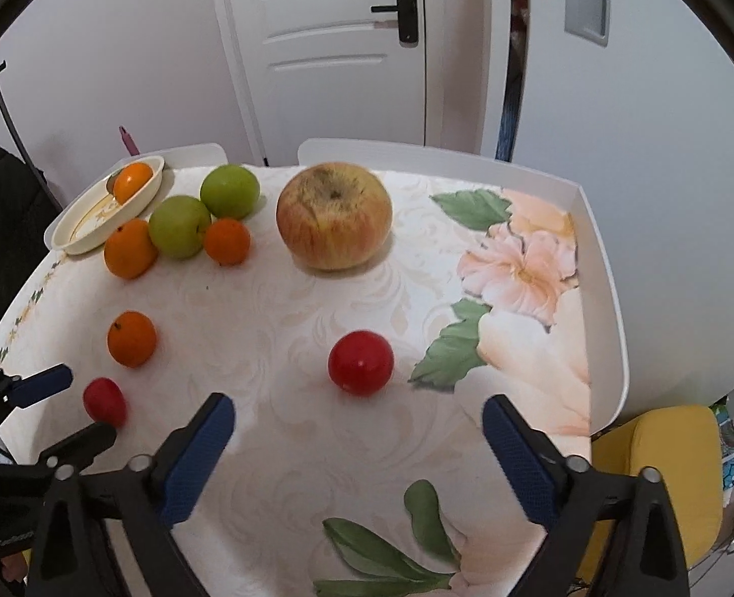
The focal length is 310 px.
The surface at (240, 509) and the surface at (136, 95): distance? A rough figure will do. Tell me briefly.
45 in or so.

what depth is the surface at (365, 484) at
A rough figure will do. Tell me briefly.
About 5 in from the camera.

Tell me if the surface at (240, 509) is beyond 8 in from the camera.
Nope

What's the extra depth of the surface at (136, 95) beyond the surface at (548, 340)? A rough figure will do. Tell me briefly.
Roughly 18 in.

Is distance camera to the surface at (391, 483) smaller than 2.3 in?
Nope

